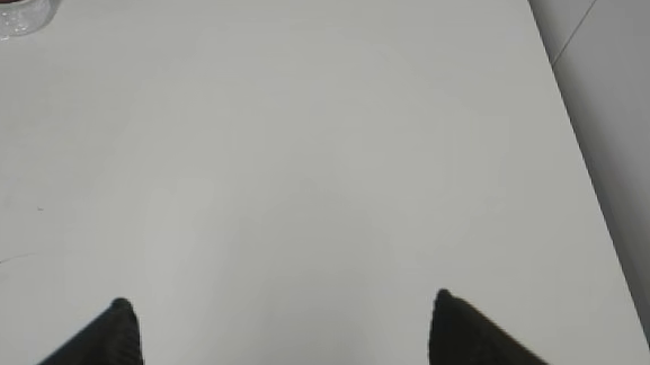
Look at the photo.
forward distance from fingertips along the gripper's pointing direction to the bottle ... 391 millimeters
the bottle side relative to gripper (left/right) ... Left
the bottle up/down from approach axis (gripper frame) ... Up 46 millimeters
